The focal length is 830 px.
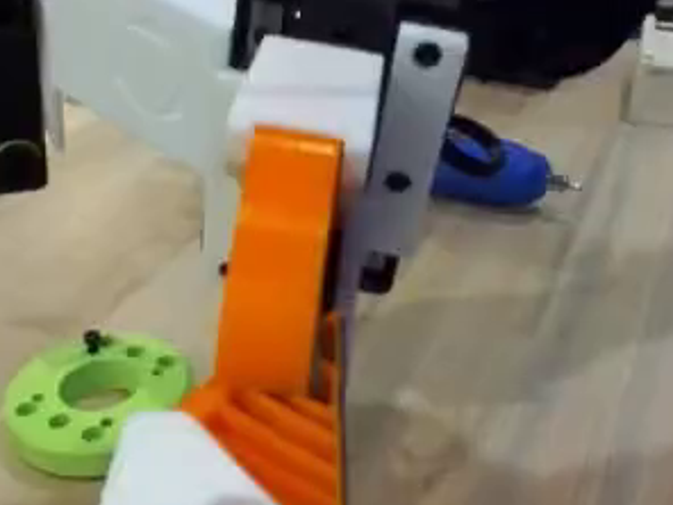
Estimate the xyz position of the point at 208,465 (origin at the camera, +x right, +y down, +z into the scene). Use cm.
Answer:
(-2.2, 3.6, 13.9)

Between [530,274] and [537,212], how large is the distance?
0.08 metres

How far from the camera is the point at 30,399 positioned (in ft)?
1.27

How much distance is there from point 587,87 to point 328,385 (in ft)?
2.31

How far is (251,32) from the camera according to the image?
237 millimetres

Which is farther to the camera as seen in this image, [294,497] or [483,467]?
[483,467]

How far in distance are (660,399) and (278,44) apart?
1.012 ft

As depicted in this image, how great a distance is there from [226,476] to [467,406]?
299mm

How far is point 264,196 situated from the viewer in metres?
0.17

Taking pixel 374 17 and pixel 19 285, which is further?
pixel 19 285

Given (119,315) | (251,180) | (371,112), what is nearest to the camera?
(251,180)

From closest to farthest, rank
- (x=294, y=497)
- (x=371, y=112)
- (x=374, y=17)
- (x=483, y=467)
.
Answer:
(x=294, y=497)
(x=371, y=112)
(x=374, y=17)
(x=483, y=467)

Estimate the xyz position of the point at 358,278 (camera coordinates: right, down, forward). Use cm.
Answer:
(0.6, 0.8, 24.7)

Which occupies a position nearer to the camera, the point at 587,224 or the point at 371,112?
the point at 371,112

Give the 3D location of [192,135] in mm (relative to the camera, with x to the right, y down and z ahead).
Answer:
(-47, -38, 276)

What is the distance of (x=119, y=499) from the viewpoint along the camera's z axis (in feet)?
0.43

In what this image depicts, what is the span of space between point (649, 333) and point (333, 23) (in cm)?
32.7

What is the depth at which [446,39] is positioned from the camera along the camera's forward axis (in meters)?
0.22

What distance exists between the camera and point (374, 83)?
7.96 inches

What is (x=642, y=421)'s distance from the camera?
41.3 cm

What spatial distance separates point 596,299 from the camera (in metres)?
0.51

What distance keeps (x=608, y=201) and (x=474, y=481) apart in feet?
1.00

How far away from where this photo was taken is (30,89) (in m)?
0.32
